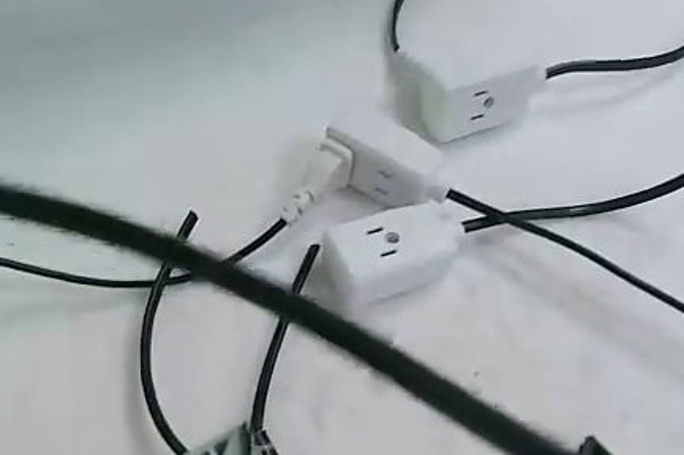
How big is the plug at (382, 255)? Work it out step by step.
Actual size ~ 5.9 cm
Opposite edges: (328, 272), (462, 230)
Apparent size = sqrt((462 - 328)**2 + (272 - 230)**2) = 140 px
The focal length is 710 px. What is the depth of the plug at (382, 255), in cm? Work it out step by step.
Depth = focal length * actual size / apparent size = 710 * 5.9 / 140 = 29.9 cm
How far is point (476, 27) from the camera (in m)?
0.376
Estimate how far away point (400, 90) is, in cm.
35.4
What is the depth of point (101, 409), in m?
0.267
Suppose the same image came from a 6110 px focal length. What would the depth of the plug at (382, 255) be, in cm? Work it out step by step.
Depth = focal length * actual size / apparent size = 6110 * 5.9 / 140 = 257.5 cm
